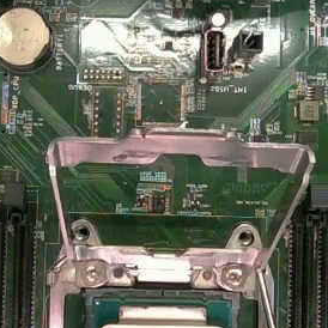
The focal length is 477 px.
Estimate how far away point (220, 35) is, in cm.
15.3
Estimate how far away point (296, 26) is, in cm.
16.7
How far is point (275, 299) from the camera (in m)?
0.160
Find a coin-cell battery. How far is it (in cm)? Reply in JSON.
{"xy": [19, 36], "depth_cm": 16.0}
